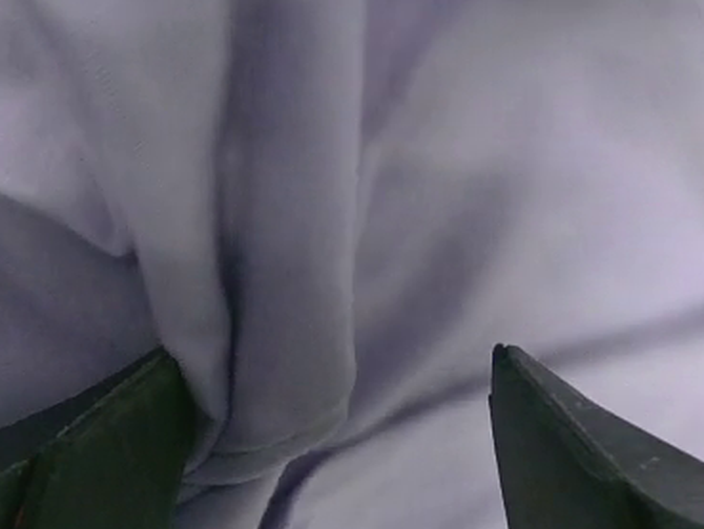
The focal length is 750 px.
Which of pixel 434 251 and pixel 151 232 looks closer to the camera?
pixel 151 232

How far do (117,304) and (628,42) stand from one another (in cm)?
11.8

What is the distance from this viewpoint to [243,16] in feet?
0.41

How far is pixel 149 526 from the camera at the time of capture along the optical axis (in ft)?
0.41

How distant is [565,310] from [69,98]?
11.7cm

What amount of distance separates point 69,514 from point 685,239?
151 millimetres

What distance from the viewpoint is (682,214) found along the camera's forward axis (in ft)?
0.58

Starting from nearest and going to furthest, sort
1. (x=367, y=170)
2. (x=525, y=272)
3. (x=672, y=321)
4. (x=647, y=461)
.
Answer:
(x=647, y=461) → (x=367, y=170) → (x=525, y=272) → (x=672, y=321)

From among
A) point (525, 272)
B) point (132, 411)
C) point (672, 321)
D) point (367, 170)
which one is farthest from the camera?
point (672, 321)

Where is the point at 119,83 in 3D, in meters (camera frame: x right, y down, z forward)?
(-0.037, -0.029, 0.118)

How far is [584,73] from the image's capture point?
0.518 feet

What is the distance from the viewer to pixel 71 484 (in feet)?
0.30

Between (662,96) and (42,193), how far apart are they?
0.13 metres

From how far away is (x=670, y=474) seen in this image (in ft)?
0.27

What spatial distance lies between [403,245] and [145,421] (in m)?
0.06

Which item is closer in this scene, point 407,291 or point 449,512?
point 407,291

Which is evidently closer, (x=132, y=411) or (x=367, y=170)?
(x=132, y=411)

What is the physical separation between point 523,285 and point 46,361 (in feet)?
0.33

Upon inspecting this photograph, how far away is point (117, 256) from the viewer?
13.1 cm

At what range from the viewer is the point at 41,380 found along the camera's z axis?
0.434 feet

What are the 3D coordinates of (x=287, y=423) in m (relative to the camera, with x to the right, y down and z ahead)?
(-0.013, 0.032, 0.150)

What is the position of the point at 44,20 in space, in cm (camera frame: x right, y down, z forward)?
(-4.6, -3.7, 11.3)

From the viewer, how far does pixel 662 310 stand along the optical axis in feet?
0.61
